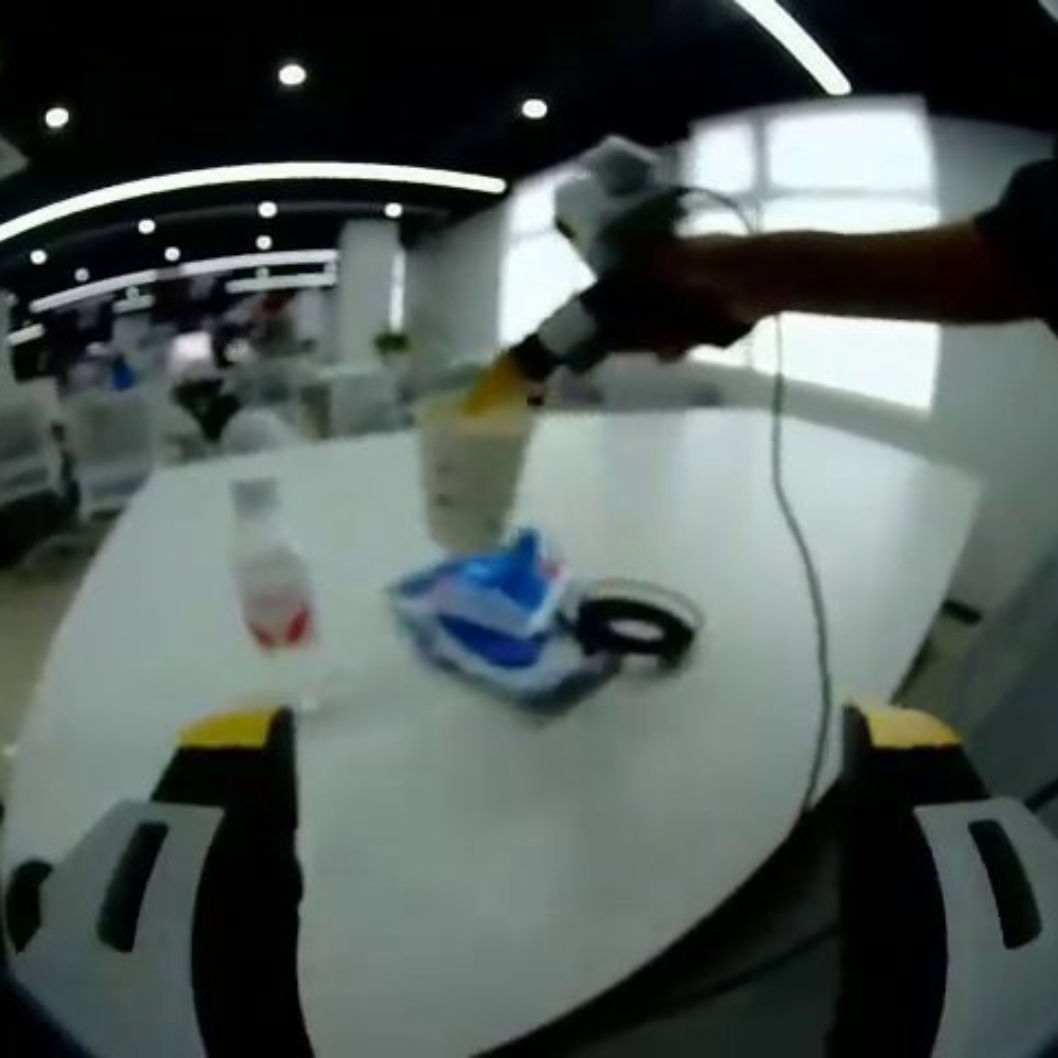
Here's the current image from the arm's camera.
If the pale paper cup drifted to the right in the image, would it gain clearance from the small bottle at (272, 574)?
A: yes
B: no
A
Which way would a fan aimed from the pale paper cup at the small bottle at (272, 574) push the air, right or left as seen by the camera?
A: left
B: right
A
